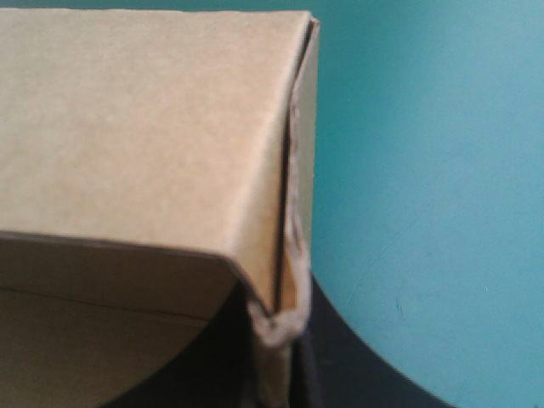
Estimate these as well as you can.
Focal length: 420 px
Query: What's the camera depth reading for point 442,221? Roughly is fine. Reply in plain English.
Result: 26 cm.
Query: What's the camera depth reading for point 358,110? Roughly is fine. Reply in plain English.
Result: 32 cm.
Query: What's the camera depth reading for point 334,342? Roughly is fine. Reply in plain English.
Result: 8 cm.
